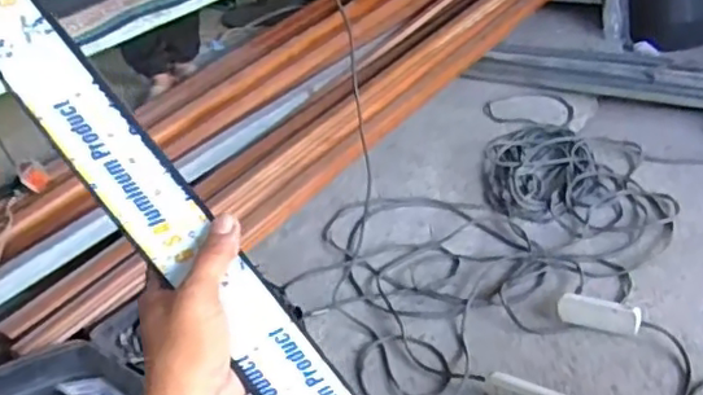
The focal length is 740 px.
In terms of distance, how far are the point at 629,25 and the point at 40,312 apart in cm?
210.5

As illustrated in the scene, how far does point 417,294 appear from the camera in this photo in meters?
1.583

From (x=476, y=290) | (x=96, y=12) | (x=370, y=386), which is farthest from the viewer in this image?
(x=476, y=290)

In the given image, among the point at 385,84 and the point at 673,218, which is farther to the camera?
the point at 385,84

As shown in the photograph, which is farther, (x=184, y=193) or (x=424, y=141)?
(x=424, y=141)

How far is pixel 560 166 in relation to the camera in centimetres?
189.4

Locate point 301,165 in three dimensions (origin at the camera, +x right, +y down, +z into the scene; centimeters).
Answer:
(-12.8, -8.6, 206.6)

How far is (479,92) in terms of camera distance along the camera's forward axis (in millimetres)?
2338

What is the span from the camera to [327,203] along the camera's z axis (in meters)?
1.961

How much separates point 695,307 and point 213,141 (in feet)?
4.808

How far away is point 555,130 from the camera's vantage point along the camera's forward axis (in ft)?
6.745

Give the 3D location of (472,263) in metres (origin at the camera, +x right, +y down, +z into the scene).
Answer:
(0.277, 0.151, 1.634)

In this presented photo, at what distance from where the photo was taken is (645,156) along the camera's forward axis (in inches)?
74.14

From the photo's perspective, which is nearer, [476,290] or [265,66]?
[476,290]

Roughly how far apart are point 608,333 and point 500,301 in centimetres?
23.9

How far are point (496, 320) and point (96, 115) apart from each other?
3.451 ft

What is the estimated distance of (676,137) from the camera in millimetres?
1936

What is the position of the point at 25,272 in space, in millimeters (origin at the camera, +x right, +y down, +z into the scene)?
(-691, 166, 1696)

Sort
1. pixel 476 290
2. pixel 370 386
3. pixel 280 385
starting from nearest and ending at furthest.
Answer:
1. pixel 280 385
2. pixel 370 386
3. pixel 476 290

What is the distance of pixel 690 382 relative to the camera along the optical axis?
1.204m

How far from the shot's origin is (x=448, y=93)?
234.2cm

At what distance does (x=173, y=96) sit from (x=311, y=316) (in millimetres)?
1379

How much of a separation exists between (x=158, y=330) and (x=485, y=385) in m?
0.902
